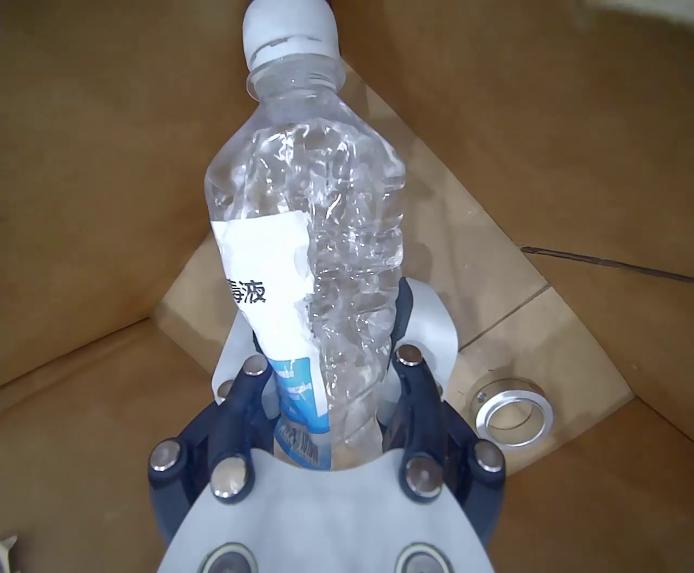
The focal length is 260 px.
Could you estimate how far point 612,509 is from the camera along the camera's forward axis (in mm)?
138

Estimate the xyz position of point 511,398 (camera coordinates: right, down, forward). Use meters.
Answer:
(0.116, 0.071, 0.176)

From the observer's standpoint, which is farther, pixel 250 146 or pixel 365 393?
pixel 365 393

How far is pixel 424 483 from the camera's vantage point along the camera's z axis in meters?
0.062

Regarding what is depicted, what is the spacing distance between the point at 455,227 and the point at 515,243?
0.036 metres

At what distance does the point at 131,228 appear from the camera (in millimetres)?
110

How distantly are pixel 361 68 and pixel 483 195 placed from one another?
3.62 inches

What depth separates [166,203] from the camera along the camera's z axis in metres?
0.117

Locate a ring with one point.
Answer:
(512, 413)

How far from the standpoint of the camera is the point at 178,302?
199 mm

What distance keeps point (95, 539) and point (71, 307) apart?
10.6 centimetres

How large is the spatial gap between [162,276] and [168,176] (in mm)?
90

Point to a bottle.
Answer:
[314,244]

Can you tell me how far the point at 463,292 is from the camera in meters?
0.169

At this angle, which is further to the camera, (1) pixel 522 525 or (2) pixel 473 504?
(1) pixel 522 525

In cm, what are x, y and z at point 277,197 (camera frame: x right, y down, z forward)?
(-1.6, -2.4, 6.6)

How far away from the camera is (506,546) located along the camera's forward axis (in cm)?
16.9

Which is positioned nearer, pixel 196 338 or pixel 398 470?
pixel 398 470

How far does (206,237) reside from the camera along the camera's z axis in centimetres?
18.1
